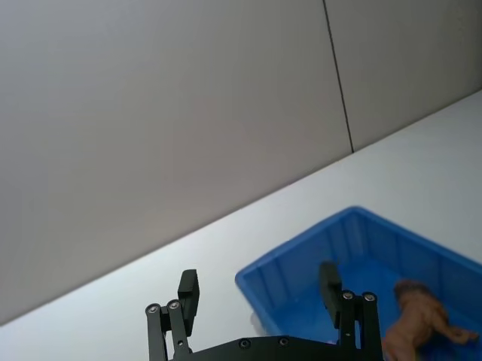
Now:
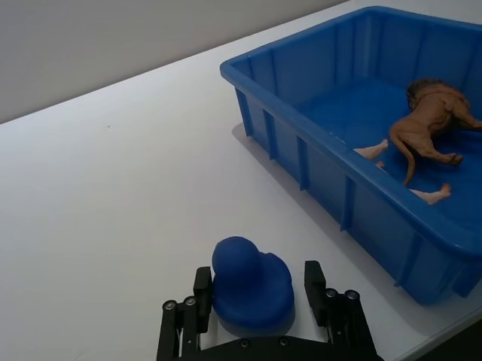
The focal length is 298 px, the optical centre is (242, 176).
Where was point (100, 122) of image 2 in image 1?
[139, 304]
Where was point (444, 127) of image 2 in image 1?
[428, 338]
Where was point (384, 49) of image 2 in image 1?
[371, 239]
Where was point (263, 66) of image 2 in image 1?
[270, 271]
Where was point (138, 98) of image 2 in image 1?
[170, 274]
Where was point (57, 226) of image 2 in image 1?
out of view
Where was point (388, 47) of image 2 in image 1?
[374, 239]
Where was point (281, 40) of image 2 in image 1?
[283, 248]
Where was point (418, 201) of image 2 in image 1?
out of view
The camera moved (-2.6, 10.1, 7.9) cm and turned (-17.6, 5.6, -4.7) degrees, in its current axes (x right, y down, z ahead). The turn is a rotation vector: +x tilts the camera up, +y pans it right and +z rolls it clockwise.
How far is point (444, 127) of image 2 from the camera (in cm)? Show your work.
Match in image 1: (428, 338)
Lens distortion: small
Corrected for the turn = (428, 338) rotated by (17.6, -5.6, 4.7) degrees = (364, 240)
Shift in y = 240 − 127 = 113 px
Pixels from centre = 240 − 176 = 64 px
Depth = (focal length × move down − pixels from centre × move ahead) / shift = (298 × 10.1 − 64 × 7.9) / 113 = (3009.8 − 505.6) / 113 = 2504.2 / 113 = 22.2 cm
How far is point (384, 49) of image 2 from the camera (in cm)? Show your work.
Match in image 1: (371, 239)
Lens distortion: small
Corrected for the turn = (371, 239) rotated by (17.6, -5.6, 4.7) degrees = (334, 155)
Shift in y = 155 − 49 = 106 px
Pixels from centre = 155 − 176 = -21 px
Depth = (focal length × move down − pixels from centre × move ahead) / shift = (298 × 10.1 − (-21) × 7.9) / 106 = (3009.8 − (-165.9)) / 106 = 3175.7 / 106 = 30.0 cm
